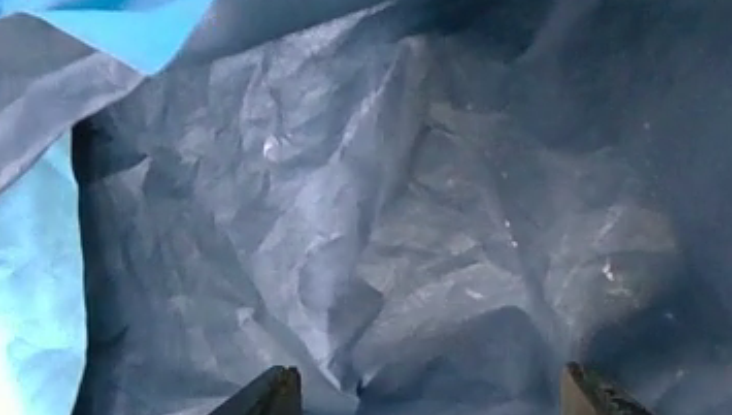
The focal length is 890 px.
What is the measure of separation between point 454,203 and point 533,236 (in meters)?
0.01

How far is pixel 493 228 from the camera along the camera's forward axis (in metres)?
0.14

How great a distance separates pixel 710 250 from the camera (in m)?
0.13

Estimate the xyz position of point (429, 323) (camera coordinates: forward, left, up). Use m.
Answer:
(0.161, -0.012, -0.021)

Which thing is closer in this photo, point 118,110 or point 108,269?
point 118,110

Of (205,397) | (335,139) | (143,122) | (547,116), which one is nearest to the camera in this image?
(547,116)

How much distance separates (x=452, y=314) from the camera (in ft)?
0.52

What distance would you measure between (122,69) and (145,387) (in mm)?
102

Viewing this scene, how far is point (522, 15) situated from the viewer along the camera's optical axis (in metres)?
0.13

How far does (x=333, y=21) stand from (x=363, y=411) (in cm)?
7.7

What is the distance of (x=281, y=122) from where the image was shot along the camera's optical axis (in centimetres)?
16.1

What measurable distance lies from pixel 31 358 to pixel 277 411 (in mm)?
103

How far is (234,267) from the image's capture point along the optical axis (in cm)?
18.3

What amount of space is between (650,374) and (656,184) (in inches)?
1.32

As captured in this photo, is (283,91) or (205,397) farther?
(205,397)

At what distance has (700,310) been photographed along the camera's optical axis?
0.13 m

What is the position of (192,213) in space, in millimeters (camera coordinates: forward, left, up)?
(184, 34, -2)

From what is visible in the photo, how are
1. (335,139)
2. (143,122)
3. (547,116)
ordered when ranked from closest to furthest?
(547,116)
(335,139)
(143,122)

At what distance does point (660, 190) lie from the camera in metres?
0.13

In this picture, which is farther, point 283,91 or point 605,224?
point 283,91

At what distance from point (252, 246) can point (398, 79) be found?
52mm

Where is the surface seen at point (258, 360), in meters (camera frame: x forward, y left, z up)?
(0.190, 0.022, -0.033)

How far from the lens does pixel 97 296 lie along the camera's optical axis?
0.698ft
